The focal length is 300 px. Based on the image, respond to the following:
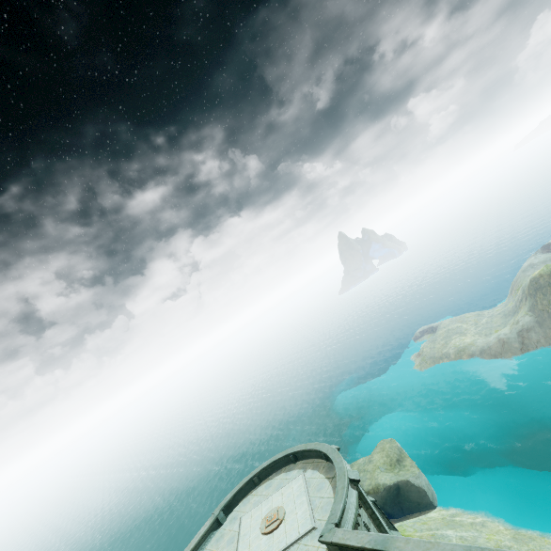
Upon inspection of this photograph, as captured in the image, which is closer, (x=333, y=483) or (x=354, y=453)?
(x=333, y=483)

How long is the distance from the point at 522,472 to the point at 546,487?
287cm

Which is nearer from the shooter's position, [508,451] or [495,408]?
[508,451]

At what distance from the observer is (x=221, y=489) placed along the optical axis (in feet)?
235

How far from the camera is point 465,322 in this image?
50956 millimetres

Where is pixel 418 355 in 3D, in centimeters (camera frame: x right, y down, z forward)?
(2474, 1398, 5211)

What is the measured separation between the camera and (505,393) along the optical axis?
37081 mm

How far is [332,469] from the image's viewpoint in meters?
21.2

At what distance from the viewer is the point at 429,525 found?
2314cm

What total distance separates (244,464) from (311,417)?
84.9ft

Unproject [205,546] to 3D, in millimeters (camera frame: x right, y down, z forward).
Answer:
(-5079, 19744, 21815)

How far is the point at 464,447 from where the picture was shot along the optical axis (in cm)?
3471

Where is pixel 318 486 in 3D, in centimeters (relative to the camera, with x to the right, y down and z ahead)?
(291, 1436, 2045)

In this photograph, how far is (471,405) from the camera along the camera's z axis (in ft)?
127

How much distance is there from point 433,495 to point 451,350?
25.1 meters

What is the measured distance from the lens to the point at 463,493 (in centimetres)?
2660

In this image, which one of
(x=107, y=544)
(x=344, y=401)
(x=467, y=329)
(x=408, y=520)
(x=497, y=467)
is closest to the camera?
(x=408, y=520)

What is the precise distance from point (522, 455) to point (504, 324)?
62.7 feet

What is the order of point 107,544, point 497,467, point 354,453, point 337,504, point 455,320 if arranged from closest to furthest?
point 337,504 < point 497,467 < point 354,453 < point 455,320 < point 107,544

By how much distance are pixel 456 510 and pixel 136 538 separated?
7809cm

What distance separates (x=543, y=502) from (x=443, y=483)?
7.73 m

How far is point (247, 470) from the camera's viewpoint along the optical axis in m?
74.4

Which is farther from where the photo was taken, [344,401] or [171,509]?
[171,509]
